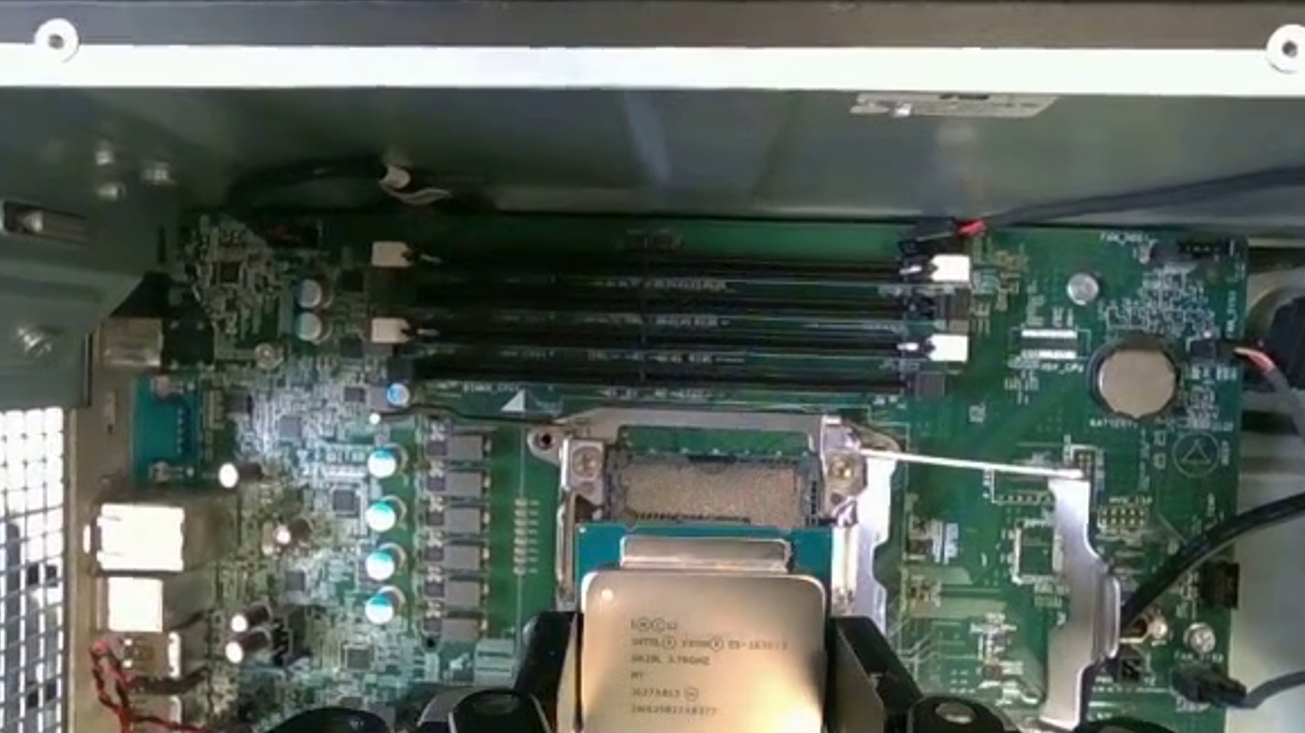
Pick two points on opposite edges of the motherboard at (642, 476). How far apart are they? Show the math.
Actual size ≈ 31.0 cm
Endpoints: (131, 474), (1235, 480)
Apparent size = √((1235 − 131)² + (480 − 474)²) = 1104 px
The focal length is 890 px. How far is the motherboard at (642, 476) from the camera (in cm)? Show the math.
Depth = focal length × actual size ÷ apparent size = 890 × 31.0 ÷ 1104 = 25.0 cm
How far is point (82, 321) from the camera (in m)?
0.203
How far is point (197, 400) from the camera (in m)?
0.262
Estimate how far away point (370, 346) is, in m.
0.258
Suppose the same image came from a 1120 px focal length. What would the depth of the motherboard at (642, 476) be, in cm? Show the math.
Depth = focal length × actual size ÷ apparent size = 1120 × 31.0 ÷ 1104 = 31.4 cm
